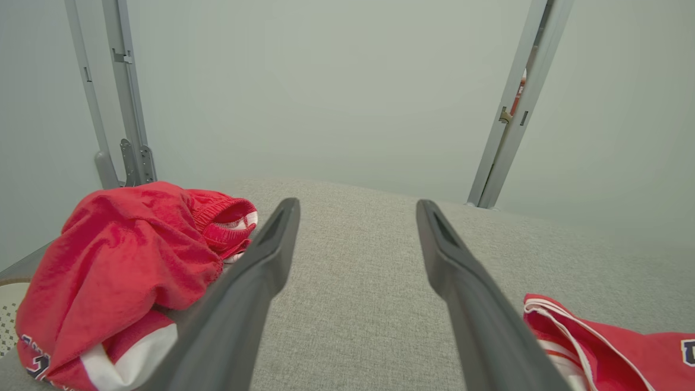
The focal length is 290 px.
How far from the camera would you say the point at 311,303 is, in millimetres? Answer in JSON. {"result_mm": 269}
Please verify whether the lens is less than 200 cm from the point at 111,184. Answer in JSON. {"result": true}
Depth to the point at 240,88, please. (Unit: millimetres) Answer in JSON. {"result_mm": 774}
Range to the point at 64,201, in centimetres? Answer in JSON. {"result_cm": 70.9}
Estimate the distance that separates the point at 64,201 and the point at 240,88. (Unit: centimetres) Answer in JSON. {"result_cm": 53.0}
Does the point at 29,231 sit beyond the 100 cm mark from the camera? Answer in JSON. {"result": false}
